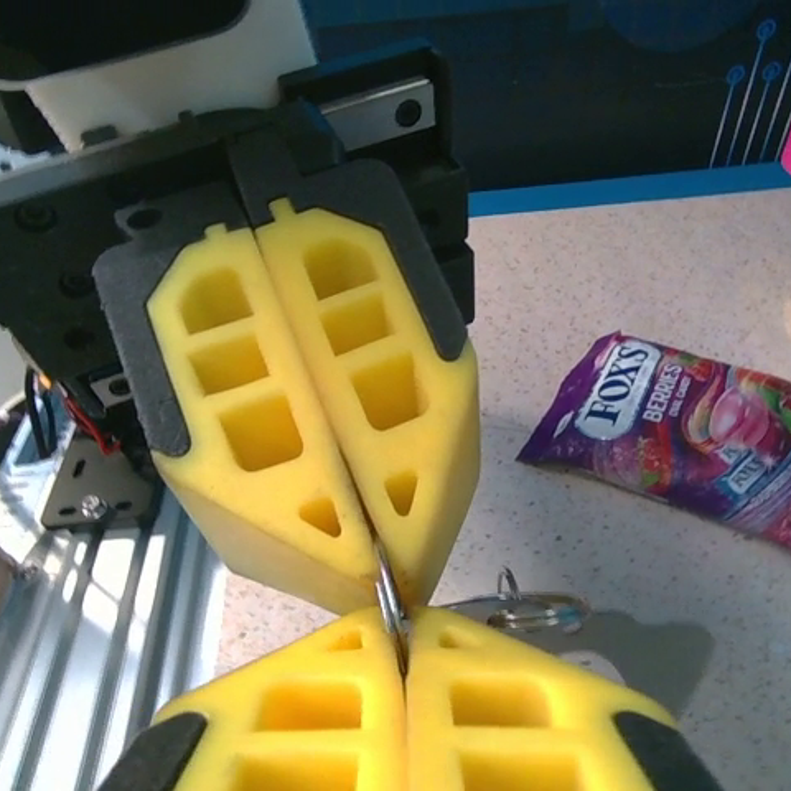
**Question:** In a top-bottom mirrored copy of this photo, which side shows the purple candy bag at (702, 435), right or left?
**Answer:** Right

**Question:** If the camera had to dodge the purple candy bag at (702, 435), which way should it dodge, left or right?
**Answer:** Left

